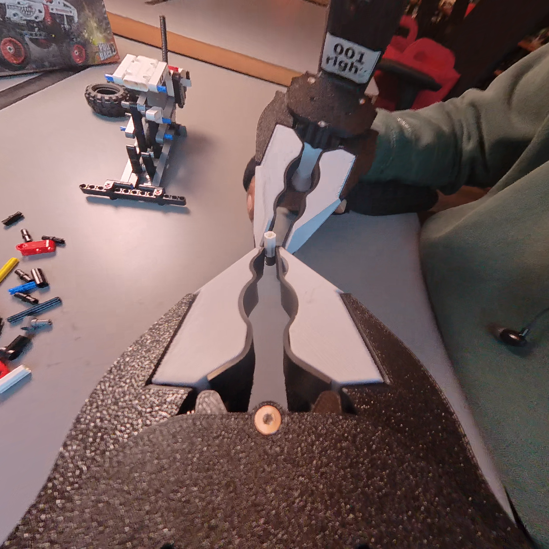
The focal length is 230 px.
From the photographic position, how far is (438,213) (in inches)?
11.88

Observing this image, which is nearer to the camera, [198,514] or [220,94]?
[198,514]

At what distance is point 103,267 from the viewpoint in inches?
8.08

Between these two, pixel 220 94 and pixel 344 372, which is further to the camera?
pixel 220 94

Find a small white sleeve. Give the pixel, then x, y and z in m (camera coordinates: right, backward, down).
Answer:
[269,242], at (-0.003, -0.139, -0.019)

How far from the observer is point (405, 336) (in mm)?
225

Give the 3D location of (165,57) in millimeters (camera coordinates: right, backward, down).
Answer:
(-144, -305, -288)

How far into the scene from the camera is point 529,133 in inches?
10.17

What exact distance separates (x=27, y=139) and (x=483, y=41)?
126.8 centimetres

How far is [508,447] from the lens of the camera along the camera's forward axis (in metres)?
0.164

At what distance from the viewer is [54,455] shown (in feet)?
0.443

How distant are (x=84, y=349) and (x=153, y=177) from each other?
0.649ft

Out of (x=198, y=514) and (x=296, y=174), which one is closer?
(x=198, y=514)

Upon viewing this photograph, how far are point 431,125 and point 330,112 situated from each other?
0.703ft

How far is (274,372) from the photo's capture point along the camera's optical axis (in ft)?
0.604

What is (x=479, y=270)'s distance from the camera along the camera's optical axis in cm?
21.9

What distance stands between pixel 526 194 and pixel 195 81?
0.551 meters

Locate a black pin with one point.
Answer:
(269, 261)

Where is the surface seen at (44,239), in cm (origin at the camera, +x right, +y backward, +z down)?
(-20.5, -20.5, -3.1)
